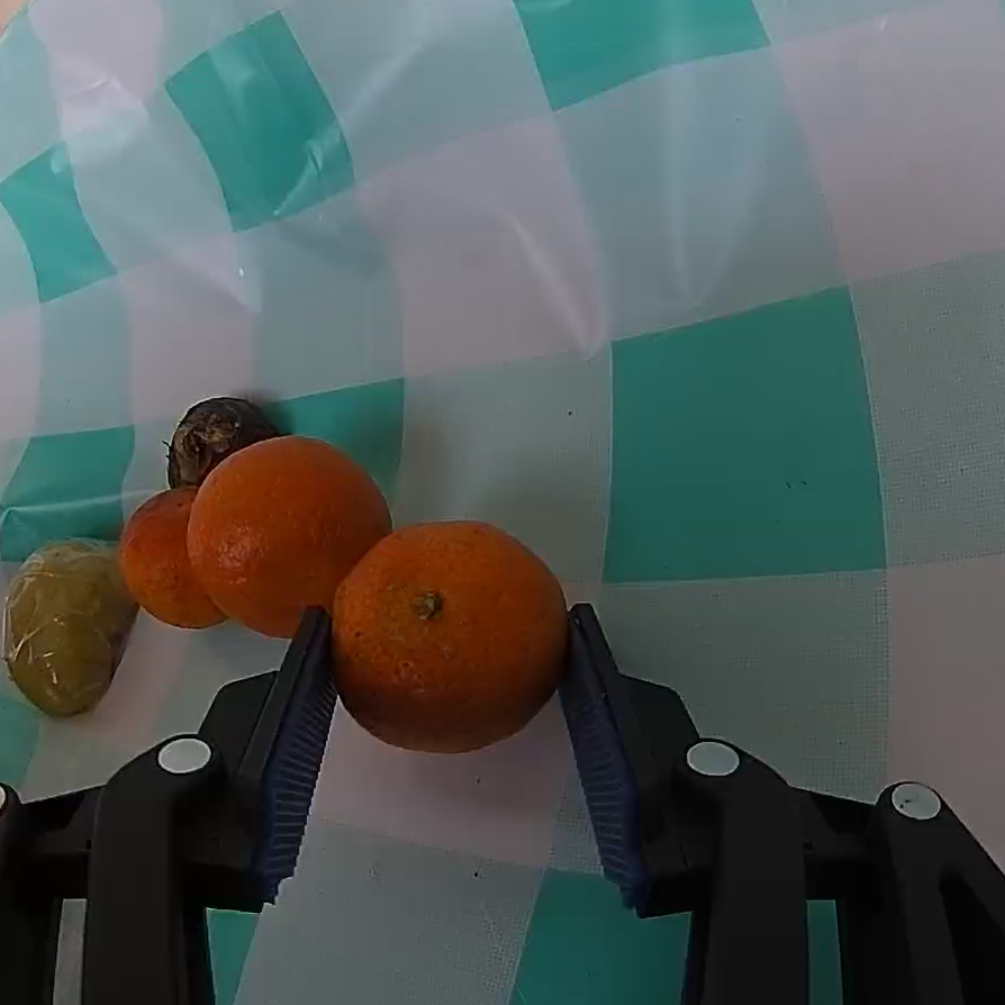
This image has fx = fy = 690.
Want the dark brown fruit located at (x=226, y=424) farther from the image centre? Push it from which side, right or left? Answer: right
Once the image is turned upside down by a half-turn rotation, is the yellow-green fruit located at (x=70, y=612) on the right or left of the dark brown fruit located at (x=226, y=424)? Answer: right
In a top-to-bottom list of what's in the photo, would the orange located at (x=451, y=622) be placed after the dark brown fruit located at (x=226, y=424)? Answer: yes
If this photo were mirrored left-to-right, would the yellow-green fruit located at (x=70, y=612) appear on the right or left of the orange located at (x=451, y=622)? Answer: right
